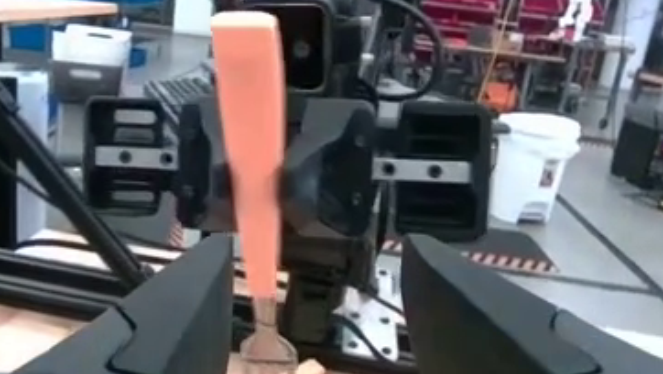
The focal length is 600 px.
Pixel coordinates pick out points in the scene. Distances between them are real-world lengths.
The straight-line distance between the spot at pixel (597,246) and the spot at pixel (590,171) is 5.7 feet.
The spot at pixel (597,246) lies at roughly 11.1 feet from the camera.
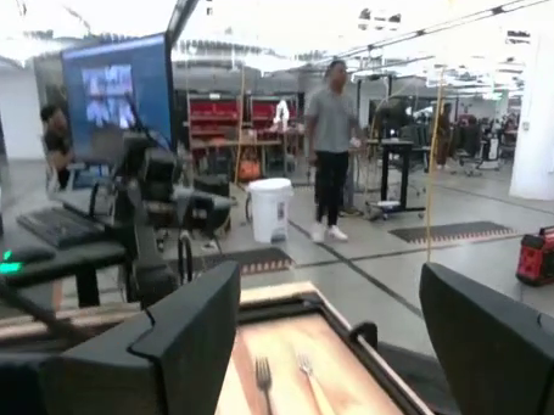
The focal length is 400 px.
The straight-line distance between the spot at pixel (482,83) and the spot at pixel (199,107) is 13.8 feet.
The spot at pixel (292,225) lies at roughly 14.7 feet from the camera.
